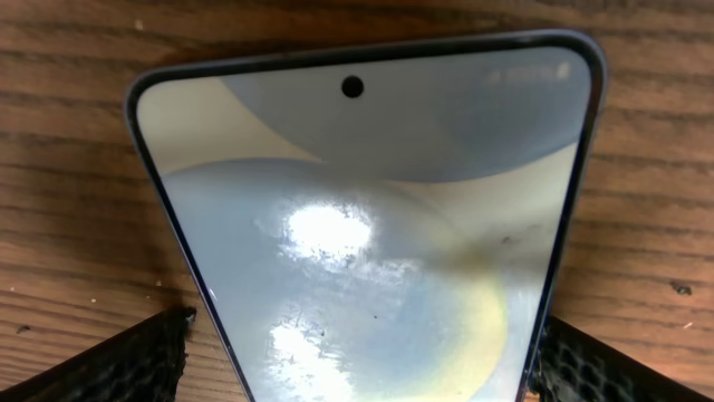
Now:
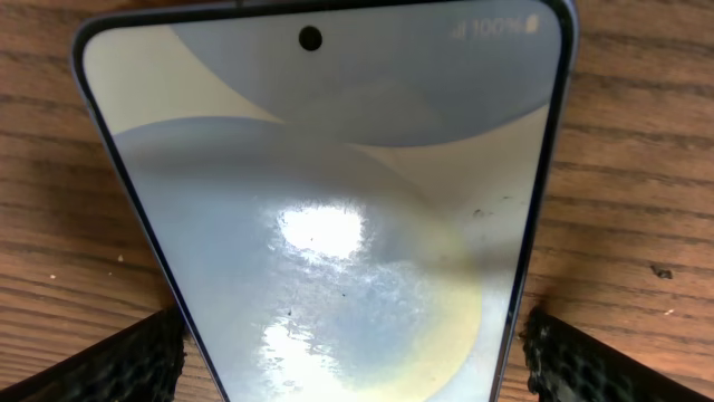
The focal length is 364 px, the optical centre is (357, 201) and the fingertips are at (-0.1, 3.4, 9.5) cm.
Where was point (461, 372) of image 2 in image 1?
[486, 385]
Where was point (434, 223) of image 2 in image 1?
[464, 249]
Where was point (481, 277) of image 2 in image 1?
[506, 295]
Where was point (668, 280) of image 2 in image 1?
[688, 296]
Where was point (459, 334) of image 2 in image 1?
[485, 351]
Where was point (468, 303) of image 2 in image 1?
[494, 324]
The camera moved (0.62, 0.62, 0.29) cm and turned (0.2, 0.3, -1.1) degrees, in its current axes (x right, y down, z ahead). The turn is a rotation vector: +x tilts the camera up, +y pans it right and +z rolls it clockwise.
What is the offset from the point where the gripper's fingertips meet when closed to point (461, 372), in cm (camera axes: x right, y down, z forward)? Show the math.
Same point in image 1: (486, 385)
Lens distortion: small
Without the rotation = (486, 385) rotated by (-0.2, -0.3, 1.1) degrees = (481, 389)
Disparity in x = 481 − 461 = 20 px
Pixels from centre = 481 − 357 = 124 px
Depth = (focal length × move right − pixels from centre × move ahead) / disparity = (364 × 0.62 − 124 × 0.29) / 20 = (225.68 − 35.96) / 20 = 189.72 / 20 = 9.5 cm
Right of the camera = (x − centre x) × depth / focal length = (461 − 357) × 9.5 / 364 = 2.7 cm
Down from the camera = (y − centre y) × depth / focal length = (372 − 201) × 9.5 / 364 = 4.5 cm
From the fingertips = (right, down, depth) − fingertips = (2.7, 4.5, 9.5) − (-0.1, 3.4, 9.5) = (2.8, 1.1, 0.0) cm
Between the fingers? maybe
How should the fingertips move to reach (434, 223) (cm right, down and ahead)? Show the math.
Same point in image 1: (464, 249)
Lens distortion: small
Without the rotation = (464, 249) rotated by (-0.2, -0.3, 1.1) degrees = (461, 252)
Disparity in y = 252 − 223 = 29 px
Pixels from centre = 252 − 201 = 51 px
Depth = (focal length × move down − pixels from centre × move ahead) / disparity = (364 × 0.62 − 51 × 0.29) / 29 = (225.68 − 14.79) / 29 = 210.89 / 29 = 7.3 cm
Right of the camera = (x − centre x) × depth / focal length = (434 − 357) × 7.3 / 364 = 1.5 cm
Down from the camera = (y − centre y) × depth / focal length = (223 − 201) × 7.3 / 364 = 0.4 cm
From the fingertips = (right, down, depth) − fingertips = (1.5, 0.4, 7.3) − (-0.1, 3.4, 9.5) = (1.6, -3.0, -2.2) cm
Between the fingers? no
